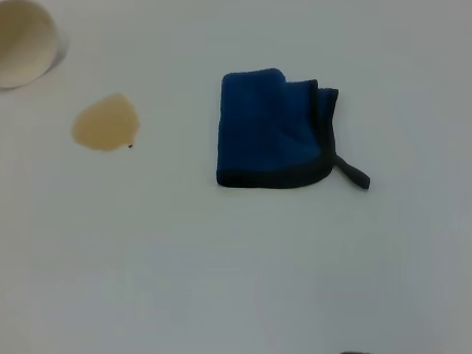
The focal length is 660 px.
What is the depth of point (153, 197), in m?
0.569
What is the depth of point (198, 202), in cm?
56.5
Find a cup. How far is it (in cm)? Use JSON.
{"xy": [7, 34], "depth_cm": 63.2}
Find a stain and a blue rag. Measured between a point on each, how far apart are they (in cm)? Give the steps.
Stain: pixel (107, 125), depth ≈ 61.3 cm
Blue rag: pixel (275, 128), depth ≈ 59.1 cm
Gap in the image plane ≈ 15.4 cm
Depth gap = 61.3 - 59.1 = 2.2 cm
Total distance = √(gap in the image plane² + depth gap²) = √(15.4² + 2.2²) = 15.6 cm
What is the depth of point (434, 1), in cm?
69.3
